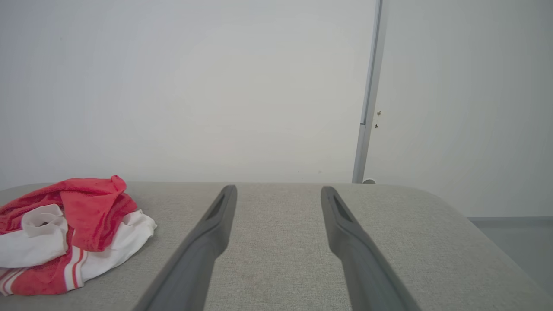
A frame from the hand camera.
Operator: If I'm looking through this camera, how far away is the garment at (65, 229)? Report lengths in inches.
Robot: Estimated at 10.2 in.
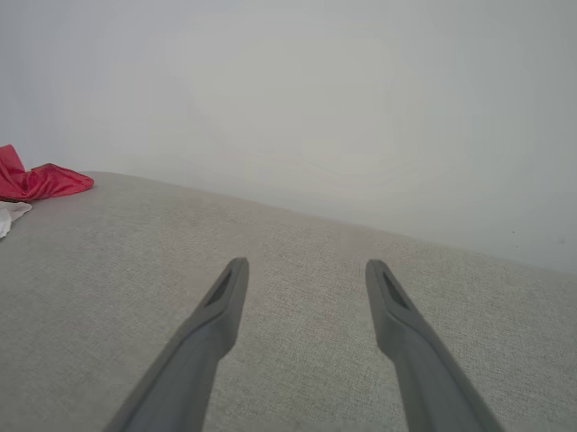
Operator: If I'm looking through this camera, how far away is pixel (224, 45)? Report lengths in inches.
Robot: Estimated at 18.0 in.
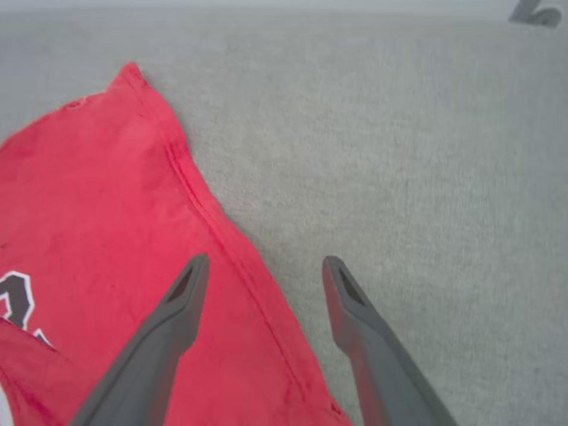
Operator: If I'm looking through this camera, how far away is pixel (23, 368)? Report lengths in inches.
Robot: Estimated at 7.2 in.
